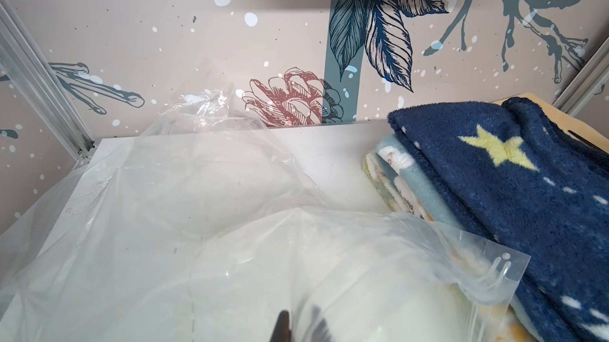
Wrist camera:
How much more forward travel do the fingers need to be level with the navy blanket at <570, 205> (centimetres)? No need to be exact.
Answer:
Approximately 15 centimetres.
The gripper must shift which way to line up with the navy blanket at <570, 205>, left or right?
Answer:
Right.
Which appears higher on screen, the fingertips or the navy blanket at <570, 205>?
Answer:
The navy blanket at <570, 205>.
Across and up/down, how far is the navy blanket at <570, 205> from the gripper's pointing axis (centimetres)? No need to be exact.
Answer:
28 centimetres to the right; 5 centimetres down.
